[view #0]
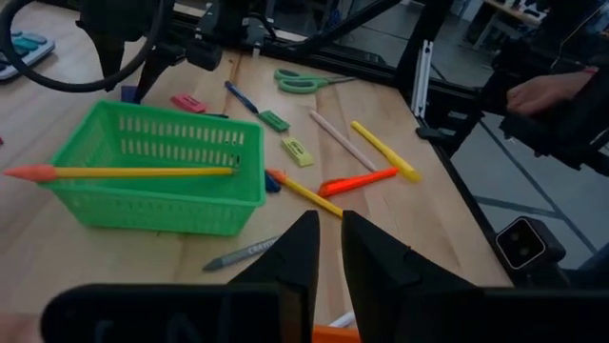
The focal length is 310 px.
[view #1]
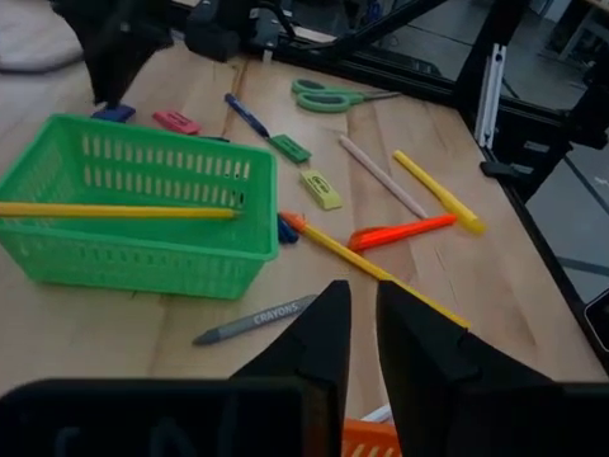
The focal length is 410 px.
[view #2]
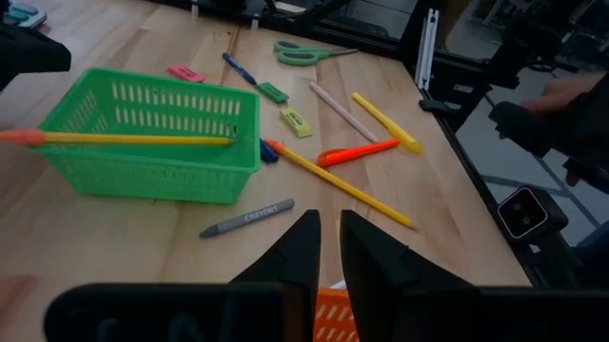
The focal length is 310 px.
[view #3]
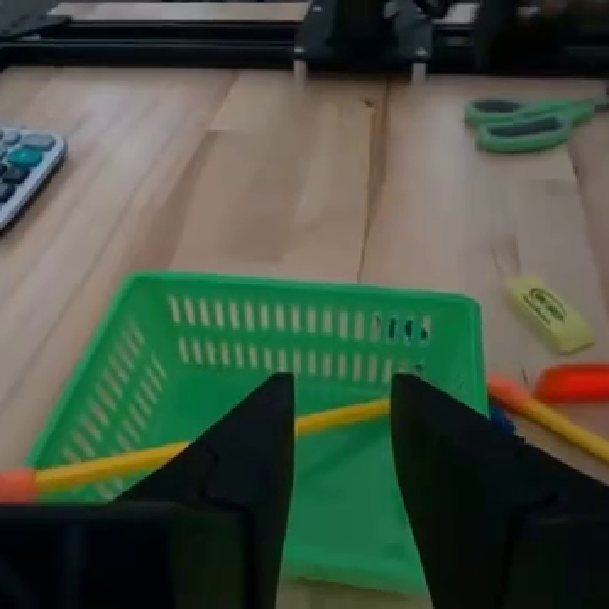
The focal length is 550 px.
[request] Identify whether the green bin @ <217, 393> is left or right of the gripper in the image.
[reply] For the green bin @ <217, 393>, it's left.
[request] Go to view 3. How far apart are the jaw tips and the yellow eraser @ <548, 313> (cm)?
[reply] roughly 20.7 centimeters
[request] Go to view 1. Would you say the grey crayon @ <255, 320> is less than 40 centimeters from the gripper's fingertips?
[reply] yep
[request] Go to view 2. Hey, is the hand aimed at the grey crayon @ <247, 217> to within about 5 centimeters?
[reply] nope
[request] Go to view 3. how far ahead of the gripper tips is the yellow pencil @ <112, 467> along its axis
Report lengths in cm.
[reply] 5.5 centimeters forward.
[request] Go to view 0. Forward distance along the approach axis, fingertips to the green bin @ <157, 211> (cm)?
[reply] Around 10.9 centimeters to go.
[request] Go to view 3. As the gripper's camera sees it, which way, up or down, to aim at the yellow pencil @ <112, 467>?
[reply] Go down to aim at the yellow pencil @ <112, 467>.
